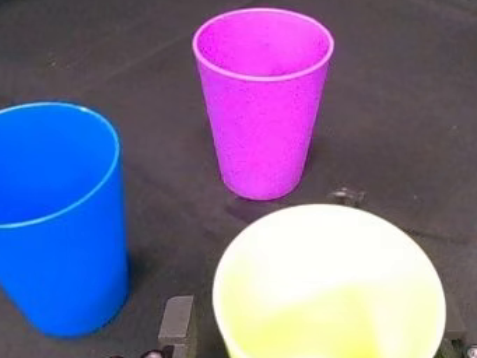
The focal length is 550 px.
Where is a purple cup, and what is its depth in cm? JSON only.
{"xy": [262, 101], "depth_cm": 23.5}
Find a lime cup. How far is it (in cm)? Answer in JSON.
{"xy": [328, 284], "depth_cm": 18.9}
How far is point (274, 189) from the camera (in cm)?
28.2
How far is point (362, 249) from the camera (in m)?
0.178
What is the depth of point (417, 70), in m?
0.386
